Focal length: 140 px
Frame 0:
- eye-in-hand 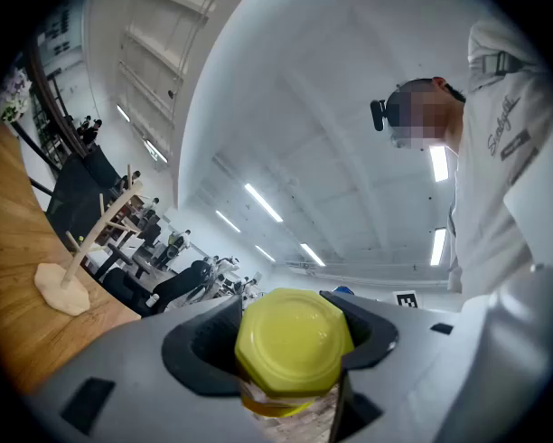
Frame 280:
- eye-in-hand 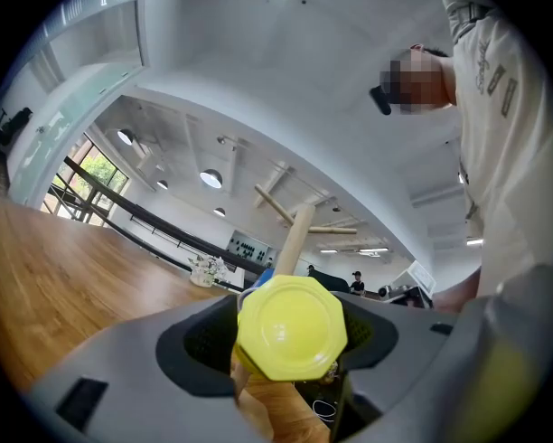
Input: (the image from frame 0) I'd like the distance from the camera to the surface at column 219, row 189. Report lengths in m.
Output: 4.73m.
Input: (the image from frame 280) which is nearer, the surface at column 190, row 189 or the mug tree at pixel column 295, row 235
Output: The mug tree at pixel column 295, row 235.
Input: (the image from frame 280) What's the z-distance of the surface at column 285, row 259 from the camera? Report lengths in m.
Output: 0.15m.
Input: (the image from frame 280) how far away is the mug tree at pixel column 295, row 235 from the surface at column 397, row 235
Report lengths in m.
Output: 2.73m.
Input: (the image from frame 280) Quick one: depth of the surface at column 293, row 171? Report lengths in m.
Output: 3.79m.
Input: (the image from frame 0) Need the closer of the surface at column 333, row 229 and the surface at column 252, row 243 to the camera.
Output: The surface at column 333, row 229.
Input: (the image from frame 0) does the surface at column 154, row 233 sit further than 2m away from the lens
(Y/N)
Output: Y.
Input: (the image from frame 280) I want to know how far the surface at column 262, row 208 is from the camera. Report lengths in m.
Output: 6.76m.
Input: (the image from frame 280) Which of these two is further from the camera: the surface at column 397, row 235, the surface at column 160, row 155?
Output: The surface at column 160, row 155.
